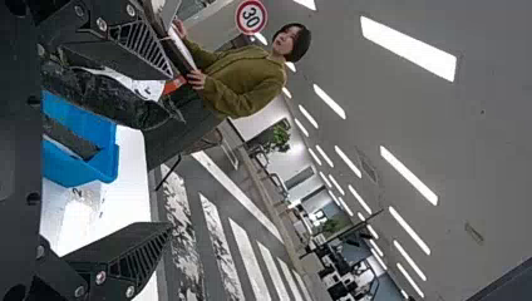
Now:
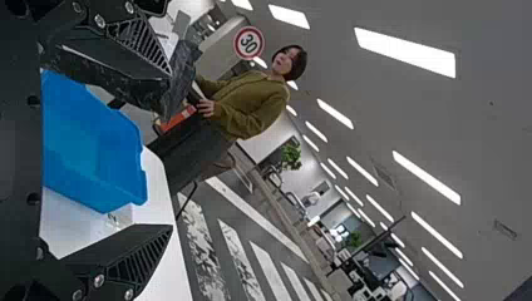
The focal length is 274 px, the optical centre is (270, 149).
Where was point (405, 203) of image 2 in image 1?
[385, 198]
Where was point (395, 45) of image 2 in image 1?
[399, 40]
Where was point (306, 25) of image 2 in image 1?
[313, 6]
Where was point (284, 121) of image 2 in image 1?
[277, 101]
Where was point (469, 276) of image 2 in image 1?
[433, 272]
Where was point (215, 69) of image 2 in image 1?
[213, 39]
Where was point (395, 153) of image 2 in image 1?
[383, 148]
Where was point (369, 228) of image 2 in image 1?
[347, 217]
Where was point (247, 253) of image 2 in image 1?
[225, 230]
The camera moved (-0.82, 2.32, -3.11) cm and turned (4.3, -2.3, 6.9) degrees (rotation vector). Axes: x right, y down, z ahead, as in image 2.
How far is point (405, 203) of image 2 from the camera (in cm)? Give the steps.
In image 1: (385, 198)
Lens distortion: small
Without the rotation = (385, 198) rotated by (-4.3, 2.3, -6.9) degrees = (406, 205)
Parallax in y = 205 - 203 = 2 px, too small to triangulate
Depth ~ 614.8 cm
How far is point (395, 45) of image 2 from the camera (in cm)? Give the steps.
In image 1: (399, 40)
Lens distortion: small
Without the rotation = (399, 40) rotated by (-4.3, 2.3, -6.9) degrees = (396, 46)
Parallax in x = 396 - 395 = 1 px, too small to triangulate
Depth ~ 274.8 cm
